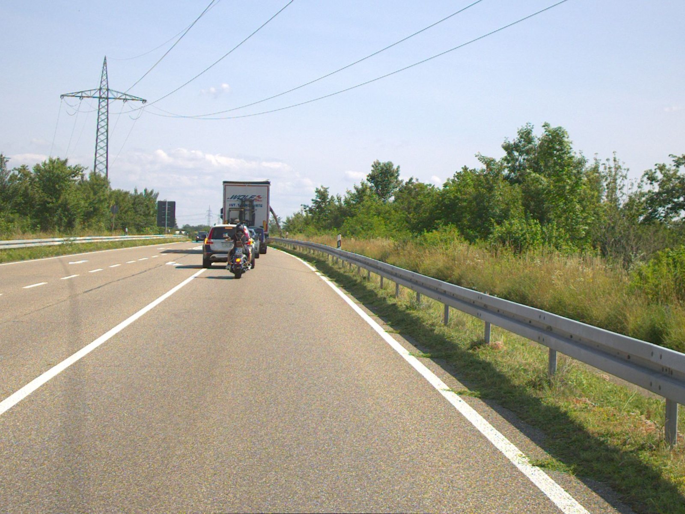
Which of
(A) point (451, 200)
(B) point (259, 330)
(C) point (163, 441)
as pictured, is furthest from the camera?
(A) point (451, 200)

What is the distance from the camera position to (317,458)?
9.53 m

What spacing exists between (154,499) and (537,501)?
2129mm

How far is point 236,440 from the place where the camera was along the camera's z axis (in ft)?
34.2

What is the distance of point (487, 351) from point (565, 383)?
3.44m

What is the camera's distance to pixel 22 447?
9.90m

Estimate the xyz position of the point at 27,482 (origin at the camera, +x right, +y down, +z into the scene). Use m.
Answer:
(-1.83, 1.30, 8.48)

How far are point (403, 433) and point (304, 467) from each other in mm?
1707

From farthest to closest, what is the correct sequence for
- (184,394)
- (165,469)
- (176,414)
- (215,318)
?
(215,318)
(184,394)
(176,414)
(165,469)

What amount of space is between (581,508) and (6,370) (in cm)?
820

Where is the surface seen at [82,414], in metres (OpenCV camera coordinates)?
(-2.06, 1.24, 11.55)

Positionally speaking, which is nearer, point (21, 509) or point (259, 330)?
point (21, 509)

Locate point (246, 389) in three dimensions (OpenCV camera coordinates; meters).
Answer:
(-0.88, 1.21, 13.51)

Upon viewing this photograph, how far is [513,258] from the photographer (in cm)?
4124

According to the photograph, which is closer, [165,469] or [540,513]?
[540,513]

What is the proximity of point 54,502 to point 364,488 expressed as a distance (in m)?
1.79

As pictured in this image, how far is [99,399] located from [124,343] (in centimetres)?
572

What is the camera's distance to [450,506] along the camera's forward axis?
7967mm

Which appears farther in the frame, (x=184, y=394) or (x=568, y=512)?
(x=184, y=394)

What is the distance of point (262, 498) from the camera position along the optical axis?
27.1 ft

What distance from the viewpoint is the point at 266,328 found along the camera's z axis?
842 inches

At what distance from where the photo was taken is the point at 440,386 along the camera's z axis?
14.0 m

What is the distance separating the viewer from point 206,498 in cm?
816
